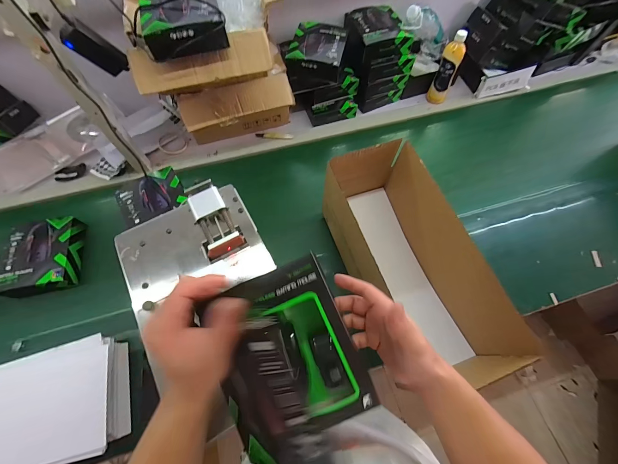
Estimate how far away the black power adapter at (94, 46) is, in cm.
55.1
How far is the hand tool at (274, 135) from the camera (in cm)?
93.0
